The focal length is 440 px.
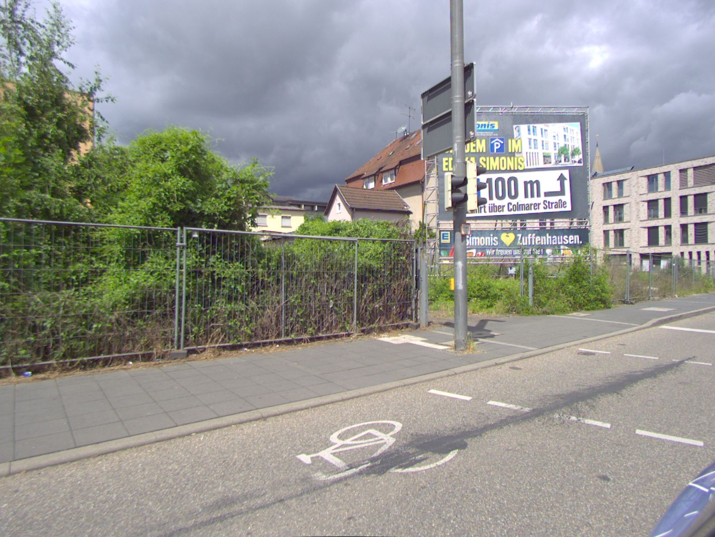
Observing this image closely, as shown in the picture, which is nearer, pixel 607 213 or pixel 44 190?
pixel 44 190

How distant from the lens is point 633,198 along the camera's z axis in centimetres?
6099

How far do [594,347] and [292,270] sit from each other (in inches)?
224

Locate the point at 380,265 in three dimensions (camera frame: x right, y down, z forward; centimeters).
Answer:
(48, -7, 960)

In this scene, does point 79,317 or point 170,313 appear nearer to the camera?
point 79,317

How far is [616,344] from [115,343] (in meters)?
8.77

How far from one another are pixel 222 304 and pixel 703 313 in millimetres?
15071

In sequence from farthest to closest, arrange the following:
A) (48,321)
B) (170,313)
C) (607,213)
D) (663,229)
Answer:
(607,213)
(663,229)
(170,313)
(48,321)

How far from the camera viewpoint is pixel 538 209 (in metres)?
17.4

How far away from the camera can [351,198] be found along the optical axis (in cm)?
2913

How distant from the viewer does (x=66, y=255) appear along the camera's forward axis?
890 cm

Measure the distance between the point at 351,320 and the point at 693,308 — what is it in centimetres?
1204

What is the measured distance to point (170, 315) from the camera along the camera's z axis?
7.11 m

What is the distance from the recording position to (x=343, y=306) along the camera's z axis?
8.84m

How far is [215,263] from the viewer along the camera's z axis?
24.9 feet

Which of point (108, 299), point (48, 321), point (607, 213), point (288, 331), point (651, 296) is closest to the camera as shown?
point (48, 321)

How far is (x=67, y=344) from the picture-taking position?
5.93 meters

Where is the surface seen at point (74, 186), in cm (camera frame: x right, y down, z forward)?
(-505, -140, 778)

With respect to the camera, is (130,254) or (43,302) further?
(130,254)

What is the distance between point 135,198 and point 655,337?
10456 millimetres

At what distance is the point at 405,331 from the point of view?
948cm

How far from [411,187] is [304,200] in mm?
33025

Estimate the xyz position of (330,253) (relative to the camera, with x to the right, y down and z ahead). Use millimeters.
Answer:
(-551, -301, 8918)
